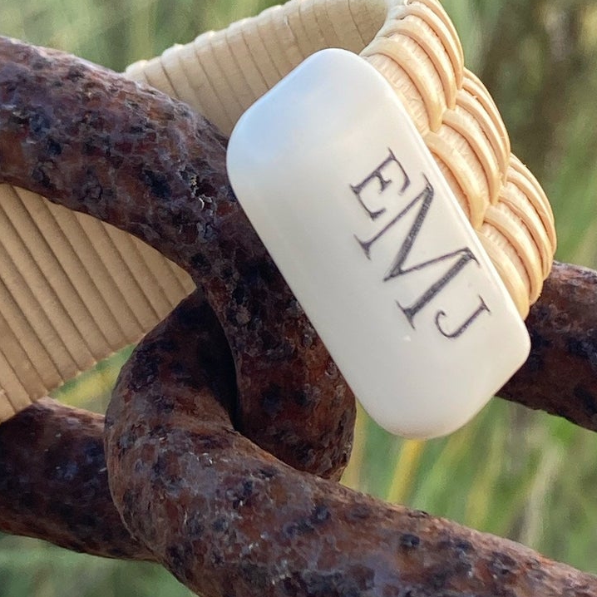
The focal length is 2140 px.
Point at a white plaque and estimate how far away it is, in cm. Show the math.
Location: (375, 244)
Edge pixels: (285, 79), (469, 418)
Size in the image = √((469 - 285)² + (418 - 79)²) = 386 px
Actual size ≈ 2.5 cm
Depth = focal length × actual size / size in the image = 2140 × 2.5 / 386 = 13.9 cm
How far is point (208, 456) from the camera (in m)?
0.141
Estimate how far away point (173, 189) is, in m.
0.148
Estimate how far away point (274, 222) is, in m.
0.138
